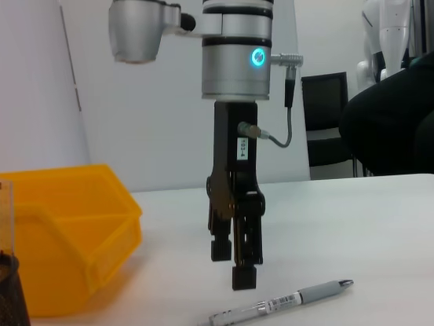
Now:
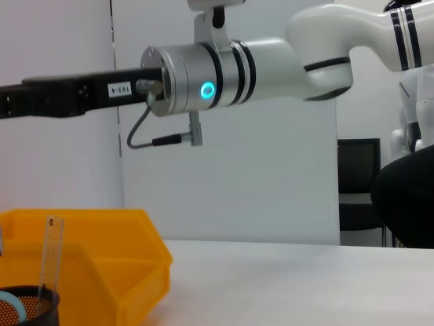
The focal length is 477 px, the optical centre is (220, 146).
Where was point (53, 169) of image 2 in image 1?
[7, 130]
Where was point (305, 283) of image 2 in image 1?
[278, 221]
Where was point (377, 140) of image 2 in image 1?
[344, 73]
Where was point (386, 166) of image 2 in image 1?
[353, 99]
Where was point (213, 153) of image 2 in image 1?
[176, 100]
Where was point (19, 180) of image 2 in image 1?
out of view
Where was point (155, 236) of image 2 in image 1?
[120, 189]
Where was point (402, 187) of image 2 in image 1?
[369, 117]
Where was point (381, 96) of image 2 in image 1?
[344, 28]
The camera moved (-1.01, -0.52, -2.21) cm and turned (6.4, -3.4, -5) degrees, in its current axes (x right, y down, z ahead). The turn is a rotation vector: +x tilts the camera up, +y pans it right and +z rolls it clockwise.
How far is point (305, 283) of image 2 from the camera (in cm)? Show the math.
Match in image 1: (278, 221)
Lens distortion: small
With the camera's turn undone = (278, 221) rotated by (-6.4, 3.4, 5) degrees = (299, 284)
Parallax in x = 299 - 305 = -6 px, too small to triangulate
Depth ≈ 63.7 cm
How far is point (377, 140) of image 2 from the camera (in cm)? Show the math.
Match in image 1: (344, 73)
Lens distortion: small
With the camera's turn undone = (344, 73) rotated by (-6.4, 3.4, 5) degrees = (377, 138)
Parallax in y = 138 - 140 = -2 px, too small to triangulate
Depth ≈ 249.8 cm
